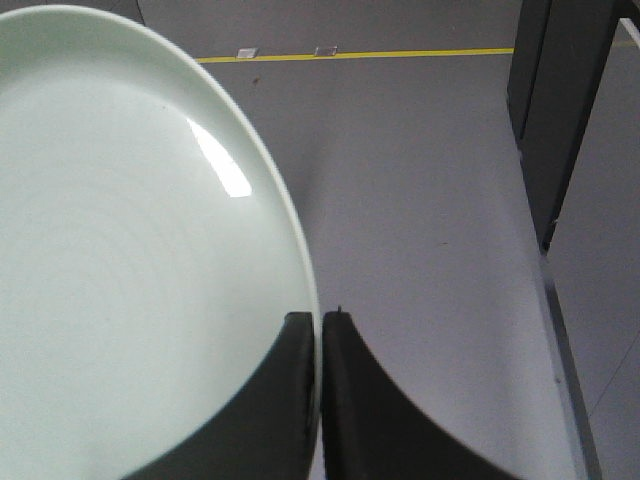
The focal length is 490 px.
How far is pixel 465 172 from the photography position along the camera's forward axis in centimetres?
175.9

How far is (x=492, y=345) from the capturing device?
49.52 inches

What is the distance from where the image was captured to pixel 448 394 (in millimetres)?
1177

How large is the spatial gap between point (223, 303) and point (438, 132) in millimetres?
1915

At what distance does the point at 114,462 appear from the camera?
0.147 m

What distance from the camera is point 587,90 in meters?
1.089

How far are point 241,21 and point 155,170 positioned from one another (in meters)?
3.111

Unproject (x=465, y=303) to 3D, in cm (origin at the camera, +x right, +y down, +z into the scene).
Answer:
(40.8, 22.1, 135.8)

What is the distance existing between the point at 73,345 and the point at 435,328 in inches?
48.97

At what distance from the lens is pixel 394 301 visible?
1.389 m

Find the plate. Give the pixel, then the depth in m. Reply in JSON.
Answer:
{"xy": [131, 251], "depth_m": 0.155}

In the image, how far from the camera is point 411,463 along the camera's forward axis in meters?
0.061

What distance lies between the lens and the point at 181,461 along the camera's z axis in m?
0.061

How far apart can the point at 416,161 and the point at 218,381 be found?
1.760 metres

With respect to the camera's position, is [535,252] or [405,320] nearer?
[405,320]

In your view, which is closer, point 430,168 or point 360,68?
point 430,168

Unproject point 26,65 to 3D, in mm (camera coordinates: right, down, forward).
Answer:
(-90, -49, 154)

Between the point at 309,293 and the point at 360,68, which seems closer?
the point at 309,293
